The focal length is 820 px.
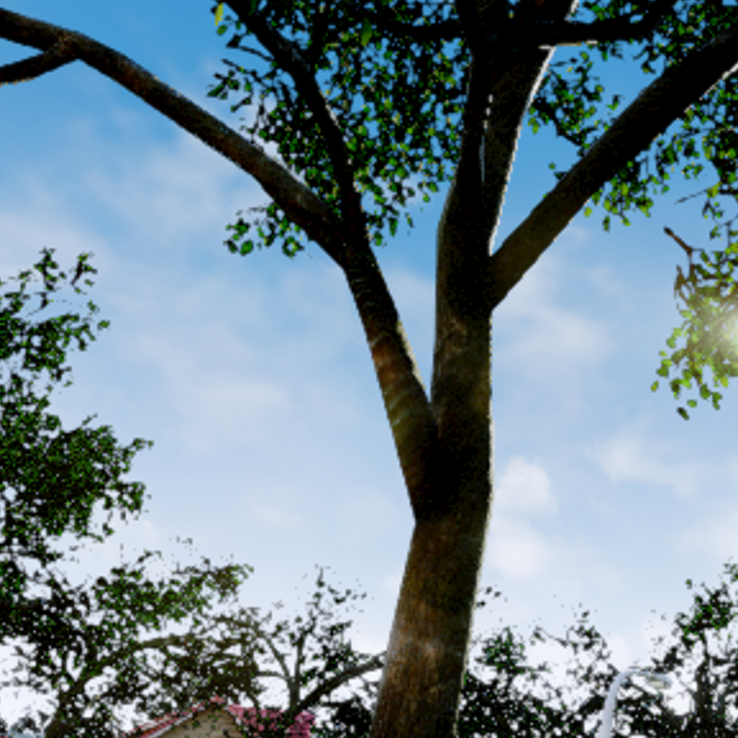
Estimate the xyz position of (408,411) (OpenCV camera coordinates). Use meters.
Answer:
(0.54, 0.52, 9.54)

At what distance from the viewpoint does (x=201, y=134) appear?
11.6 m

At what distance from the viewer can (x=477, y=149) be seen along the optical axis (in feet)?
34.1

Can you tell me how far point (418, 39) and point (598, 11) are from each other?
15.9 feet

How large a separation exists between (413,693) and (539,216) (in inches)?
230

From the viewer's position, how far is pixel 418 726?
788 centimetres

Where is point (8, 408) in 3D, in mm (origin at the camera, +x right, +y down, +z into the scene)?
(-12770, 1569, 31550)

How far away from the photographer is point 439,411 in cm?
987

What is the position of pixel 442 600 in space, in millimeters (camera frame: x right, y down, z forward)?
(836, 2474, 8529)

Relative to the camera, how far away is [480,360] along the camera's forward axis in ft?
33.2

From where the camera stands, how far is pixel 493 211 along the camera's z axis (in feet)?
37.3

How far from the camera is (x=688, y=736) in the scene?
33.3 meters

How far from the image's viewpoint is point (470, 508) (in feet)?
29.9

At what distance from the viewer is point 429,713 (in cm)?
794
